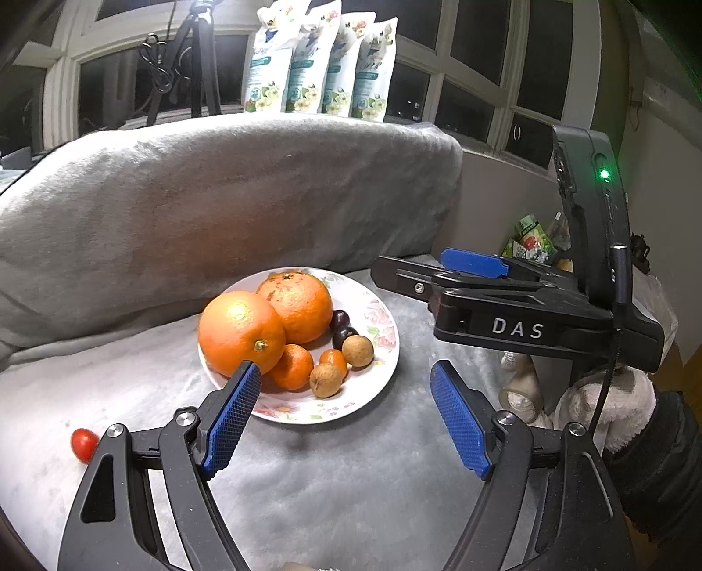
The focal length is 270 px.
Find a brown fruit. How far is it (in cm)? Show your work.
Location: (325, 379)
Opposite edges: (318, 364), (333, 395)
Span in the image = sqrt((333 - 318)**2 + (395 - 364)**2) = 34 px
True span ~ 2.6 cm
Distance from the camera = focal length * true span / span in the image = 270 * 2.6 / 34 = 20.6 cm
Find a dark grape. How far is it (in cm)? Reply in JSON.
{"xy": [345, 332], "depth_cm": 24.2}
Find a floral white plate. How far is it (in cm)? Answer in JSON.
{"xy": [298, 407], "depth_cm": 18.5}
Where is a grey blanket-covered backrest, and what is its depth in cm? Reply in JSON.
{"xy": [125, 229], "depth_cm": 16.5}
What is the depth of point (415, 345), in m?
0.273
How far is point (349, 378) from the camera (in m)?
0.224
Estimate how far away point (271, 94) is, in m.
0.316
